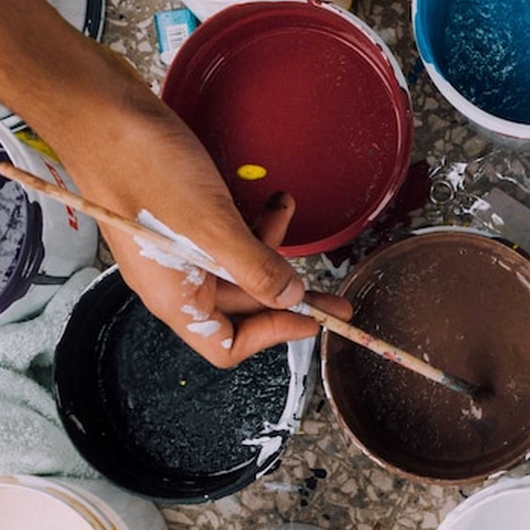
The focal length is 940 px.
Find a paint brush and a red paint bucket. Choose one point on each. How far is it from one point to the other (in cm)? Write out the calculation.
Paint brush: pixel (221, 273), depth ≈ 46.7 cm
Red paint bucket: pixel (299, 113), depth ≈ 56.4 cm
Difference in the image plane ≈ 11.0 cm
Depth difference = 56.4 - 46.7 = 9.7 cm
Distance = sqrt(difference in the image plane^2 + depth difference^2) = sqrt(11.0^2 + 9.7^2) = 14.7 cm
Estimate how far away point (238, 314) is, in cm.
51.9
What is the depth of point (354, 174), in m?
0.56
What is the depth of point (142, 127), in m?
0.45
